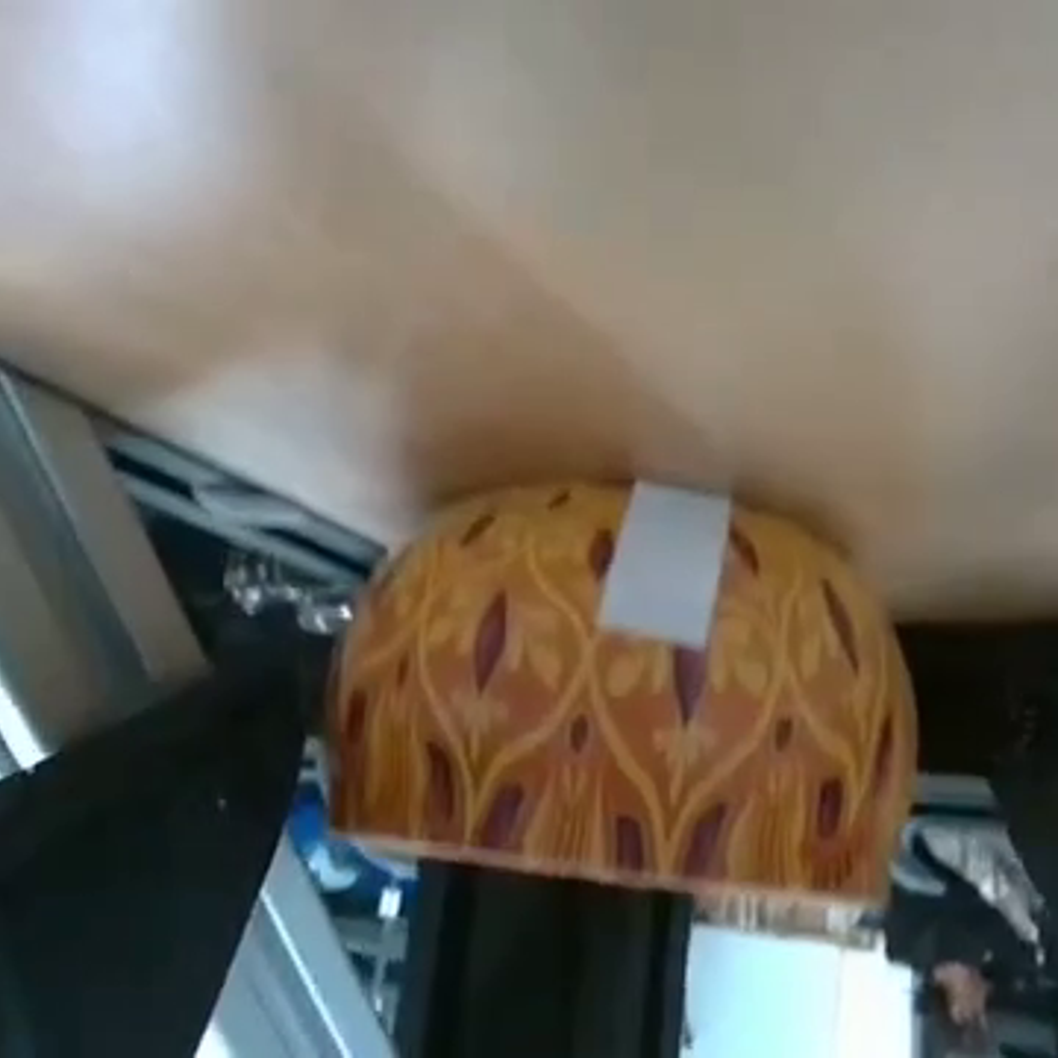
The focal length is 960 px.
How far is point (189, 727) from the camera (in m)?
0.083
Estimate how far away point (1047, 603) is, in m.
0.111
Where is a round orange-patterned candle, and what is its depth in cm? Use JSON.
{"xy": [562, 747], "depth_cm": 7.9}
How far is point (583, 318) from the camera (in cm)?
6.5
